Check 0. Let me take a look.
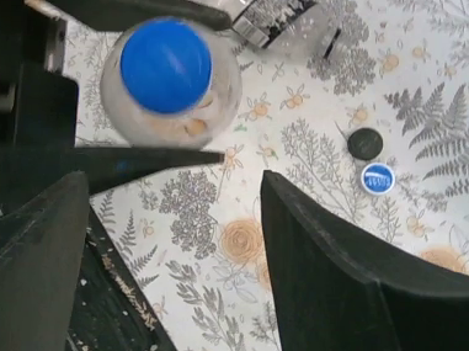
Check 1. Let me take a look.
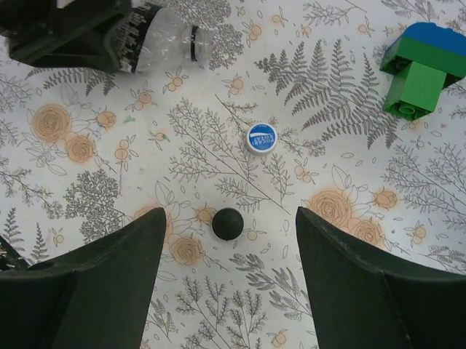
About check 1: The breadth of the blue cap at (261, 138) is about 3 cm.
